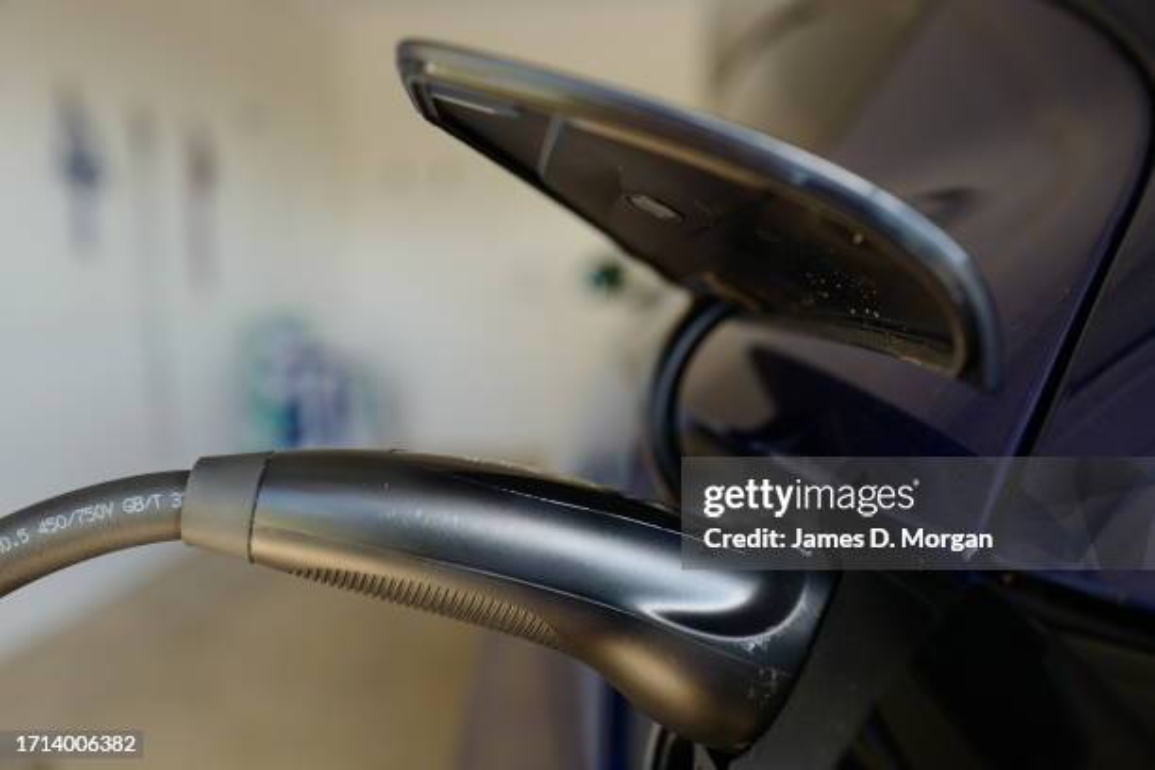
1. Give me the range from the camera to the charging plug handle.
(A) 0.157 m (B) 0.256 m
B
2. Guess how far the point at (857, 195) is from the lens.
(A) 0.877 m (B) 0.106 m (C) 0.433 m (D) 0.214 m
D
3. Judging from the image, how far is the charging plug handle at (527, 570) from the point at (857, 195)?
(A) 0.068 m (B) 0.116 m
B
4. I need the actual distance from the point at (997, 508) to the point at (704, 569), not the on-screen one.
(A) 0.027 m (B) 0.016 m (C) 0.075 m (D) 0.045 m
C
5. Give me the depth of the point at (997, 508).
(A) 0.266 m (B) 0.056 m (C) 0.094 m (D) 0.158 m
A
